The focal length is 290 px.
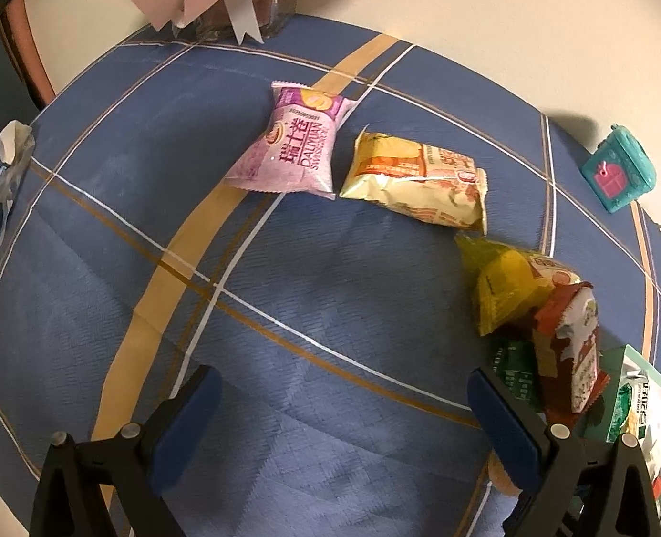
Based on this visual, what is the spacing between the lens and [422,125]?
221 mm

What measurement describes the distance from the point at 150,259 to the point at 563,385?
0.810ft

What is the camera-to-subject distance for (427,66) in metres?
0.270

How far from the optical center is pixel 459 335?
0.160 metres

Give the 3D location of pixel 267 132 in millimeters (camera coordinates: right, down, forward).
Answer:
(-38, -82, 160)

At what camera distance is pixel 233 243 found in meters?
0.166

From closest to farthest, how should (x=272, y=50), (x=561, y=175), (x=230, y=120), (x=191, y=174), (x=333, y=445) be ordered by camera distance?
(x=333, y=445)
(x=191, y=174)
(x=230, y=120)
(x=561, y=175)
(x=272, y=50)

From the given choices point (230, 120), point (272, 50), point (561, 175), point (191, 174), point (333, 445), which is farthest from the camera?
point (272, 50)

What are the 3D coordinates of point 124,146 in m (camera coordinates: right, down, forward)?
(-0.177, -0.107, 0.190)

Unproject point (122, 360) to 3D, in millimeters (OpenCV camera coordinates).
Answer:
(-123, 52, 134)

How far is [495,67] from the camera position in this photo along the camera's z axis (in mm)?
269

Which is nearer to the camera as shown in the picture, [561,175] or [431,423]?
[431,423]

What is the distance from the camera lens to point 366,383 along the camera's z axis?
14.6cm

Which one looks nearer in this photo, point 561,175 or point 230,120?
point 230,120

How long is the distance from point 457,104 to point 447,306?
214mm

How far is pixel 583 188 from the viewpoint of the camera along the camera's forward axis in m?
0.233

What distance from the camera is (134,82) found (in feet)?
0.743

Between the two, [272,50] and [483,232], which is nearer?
[483,232]

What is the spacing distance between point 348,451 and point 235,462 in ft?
0.199

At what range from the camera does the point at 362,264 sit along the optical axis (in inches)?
6.71

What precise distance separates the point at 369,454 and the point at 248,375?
0.252 ft

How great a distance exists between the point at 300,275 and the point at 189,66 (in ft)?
0.909

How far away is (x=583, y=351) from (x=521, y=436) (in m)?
0.084
